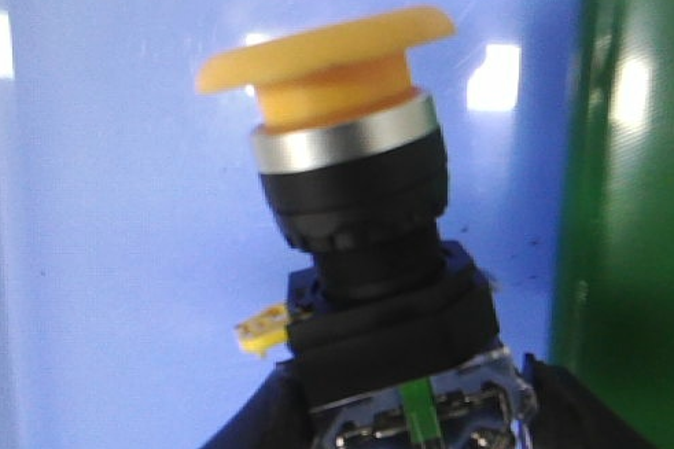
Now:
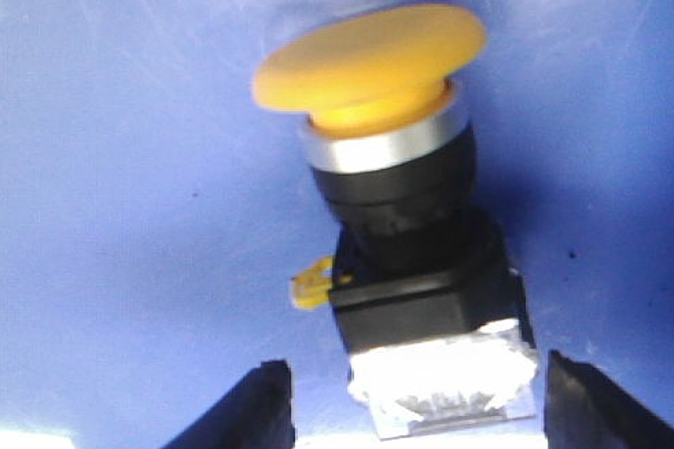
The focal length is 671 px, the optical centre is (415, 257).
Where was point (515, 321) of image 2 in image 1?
moved
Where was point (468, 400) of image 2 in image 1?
moved
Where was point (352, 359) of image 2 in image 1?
moved
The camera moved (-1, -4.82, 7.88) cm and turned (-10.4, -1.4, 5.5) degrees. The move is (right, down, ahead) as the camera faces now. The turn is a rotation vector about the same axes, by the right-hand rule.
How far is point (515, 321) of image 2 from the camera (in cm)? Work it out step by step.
Same point in image 1: it moved, so can't triangulate
Depth by eye ≈ 11.9 cm
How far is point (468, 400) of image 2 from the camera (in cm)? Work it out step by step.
Same point in image 1: it moved, so can't triangulate
Depth by eye ≈ 12.6 cm
